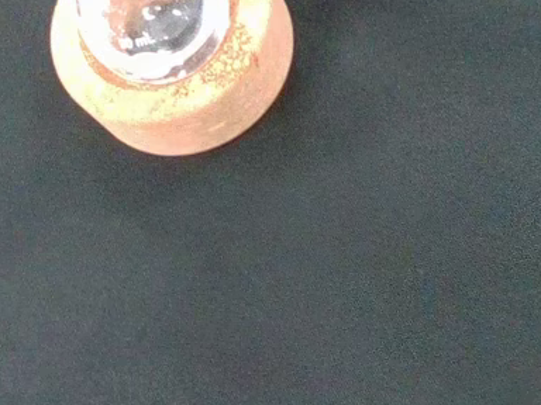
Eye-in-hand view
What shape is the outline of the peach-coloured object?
Its visible outline is rounded.
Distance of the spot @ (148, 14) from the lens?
about 26.4 cm
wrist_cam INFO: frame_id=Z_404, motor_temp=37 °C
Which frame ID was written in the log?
The frame ID in the log was Z_404.
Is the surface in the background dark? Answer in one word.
Yes
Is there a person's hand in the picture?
No, there is no hand in view.
